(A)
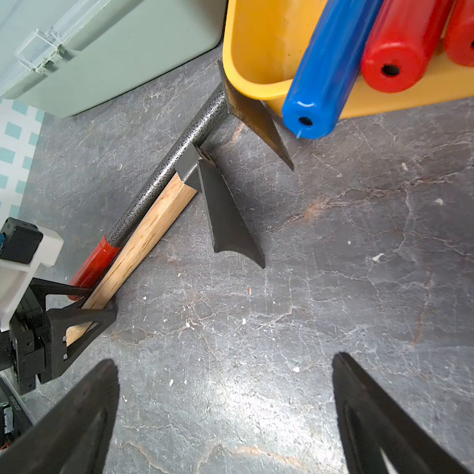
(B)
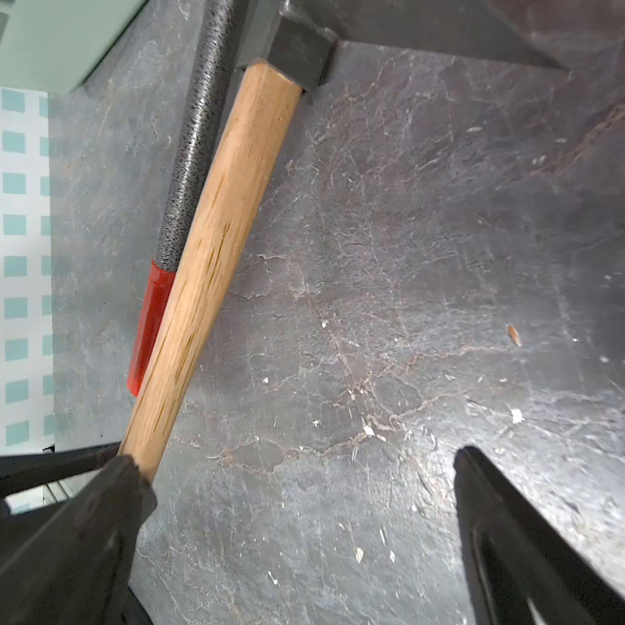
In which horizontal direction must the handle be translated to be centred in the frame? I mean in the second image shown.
Right
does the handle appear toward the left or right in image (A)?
Right
